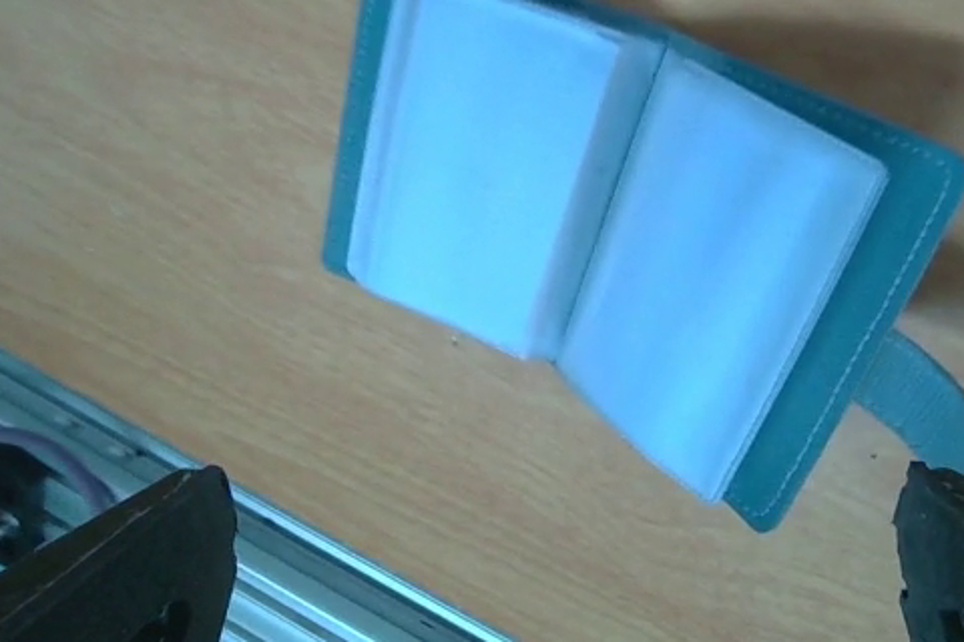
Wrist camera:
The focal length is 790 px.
Vertically in the frame, which direction is the blue wallet from the teal card holder near x=856, y=358: down or up? Up.
In the camera view, which way is the teal card holder near x=856, y=358 from the blue wallet: left or right? Right.
Does 4cm of forward motion overshoot the teal card holder near x=856, y=358, in terms of where the gripper's fingertips end up? Answer yes or no. No.
